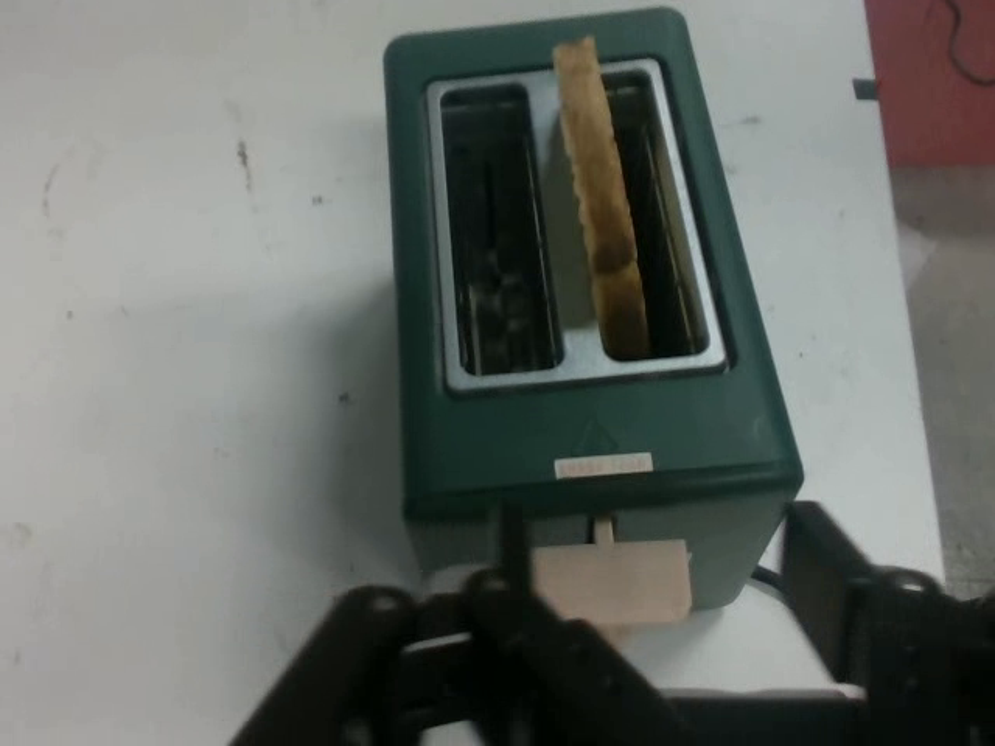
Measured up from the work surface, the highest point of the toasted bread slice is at 22 cm.
